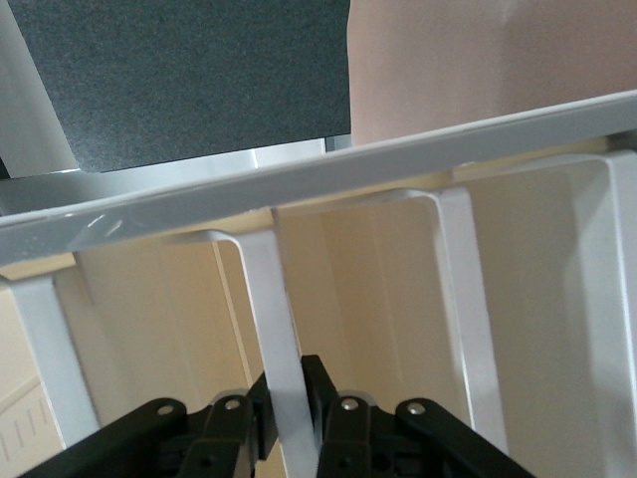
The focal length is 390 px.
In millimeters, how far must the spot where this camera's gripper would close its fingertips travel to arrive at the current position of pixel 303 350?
94

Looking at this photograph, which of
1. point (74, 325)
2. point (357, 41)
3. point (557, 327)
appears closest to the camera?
point (74, 325)

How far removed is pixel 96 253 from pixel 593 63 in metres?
0.22

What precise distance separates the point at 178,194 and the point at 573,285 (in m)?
0.17

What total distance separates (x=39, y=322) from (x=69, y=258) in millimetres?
21

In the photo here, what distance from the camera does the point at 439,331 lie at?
15.7 centimetres

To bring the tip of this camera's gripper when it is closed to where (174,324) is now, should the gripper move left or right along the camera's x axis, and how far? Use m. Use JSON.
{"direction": "left", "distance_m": 0.065}

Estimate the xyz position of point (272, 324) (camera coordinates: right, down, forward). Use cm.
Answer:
(-1.6, 2.6, 12.4)

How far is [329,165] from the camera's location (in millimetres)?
113

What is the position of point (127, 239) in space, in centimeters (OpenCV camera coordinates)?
(-5.5, -0.1, 10.9)

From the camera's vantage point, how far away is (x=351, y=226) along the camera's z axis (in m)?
0.24

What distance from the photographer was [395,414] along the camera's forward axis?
0.12m

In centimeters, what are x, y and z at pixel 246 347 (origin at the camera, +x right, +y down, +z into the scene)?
(-3.2, 4.5, 16.6)

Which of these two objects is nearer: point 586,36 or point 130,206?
point 130,206

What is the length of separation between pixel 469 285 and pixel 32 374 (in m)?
0.20

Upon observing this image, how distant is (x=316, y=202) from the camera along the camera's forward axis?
0.12 meters

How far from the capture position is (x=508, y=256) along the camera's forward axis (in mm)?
195

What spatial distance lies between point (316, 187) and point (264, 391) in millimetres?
70

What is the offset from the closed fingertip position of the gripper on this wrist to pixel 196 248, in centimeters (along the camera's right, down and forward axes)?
(-6.4, -5.9, 6.6)

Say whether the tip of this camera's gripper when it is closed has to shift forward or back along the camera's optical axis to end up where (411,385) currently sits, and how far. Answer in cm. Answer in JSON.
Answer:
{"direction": "forward", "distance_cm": 3.9}

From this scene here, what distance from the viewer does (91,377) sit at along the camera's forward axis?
0.12 metres

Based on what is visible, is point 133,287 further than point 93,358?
Yes

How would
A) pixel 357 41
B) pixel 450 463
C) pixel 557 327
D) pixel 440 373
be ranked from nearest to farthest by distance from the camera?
pixel 450 463
pixel 440 373
pixel 557 327
pixel 357 41

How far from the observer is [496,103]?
242mm

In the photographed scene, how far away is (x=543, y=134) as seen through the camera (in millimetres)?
124

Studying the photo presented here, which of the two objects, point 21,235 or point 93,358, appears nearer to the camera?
point 21,235

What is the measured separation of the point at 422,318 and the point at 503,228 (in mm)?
61
